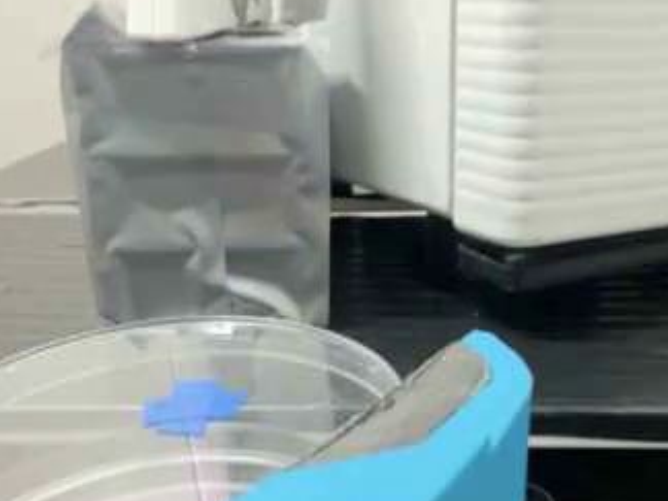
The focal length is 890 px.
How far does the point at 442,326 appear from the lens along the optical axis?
35.2cm

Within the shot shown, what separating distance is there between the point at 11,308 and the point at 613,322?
0.251 m

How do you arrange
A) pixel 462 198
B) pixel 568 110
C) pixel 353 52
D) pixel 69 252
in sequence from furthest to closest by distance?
pixel 69 252 → pixel 353 52 → pixel 462 198 → pixel 568 110

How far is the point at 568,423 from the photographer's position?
277mm

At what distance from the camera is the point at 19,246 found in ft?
1.637

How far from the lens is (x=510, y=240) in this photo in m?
0.316

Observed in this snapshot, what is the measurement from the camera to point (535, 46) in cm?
29.5

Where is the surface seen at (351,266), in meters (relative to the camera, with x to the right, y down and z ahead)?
(0.009, 0.008, 0.433)

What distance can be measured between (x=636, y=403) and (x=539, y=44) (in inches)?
4.84

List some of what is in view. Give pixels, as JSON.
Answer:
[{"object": "lid", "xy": [52, 401]}]

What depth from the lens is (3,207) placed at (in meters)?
0.609

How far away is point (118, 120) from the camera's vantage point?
1.110 feet

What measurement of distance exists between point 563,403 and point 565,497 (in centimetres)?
3.0

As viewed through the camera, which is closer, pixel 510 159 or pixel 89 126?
pixel 510 159

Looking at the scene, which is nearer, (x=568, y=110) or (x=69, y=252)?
(x=568, y=110)

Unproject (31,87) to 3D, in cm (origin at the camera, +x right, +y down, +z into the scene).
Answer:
(-26.1, -14.3, 84.0)

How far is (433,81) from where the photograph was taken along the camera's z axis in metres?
0.342

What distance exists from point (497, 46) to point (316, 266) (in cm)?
11.0
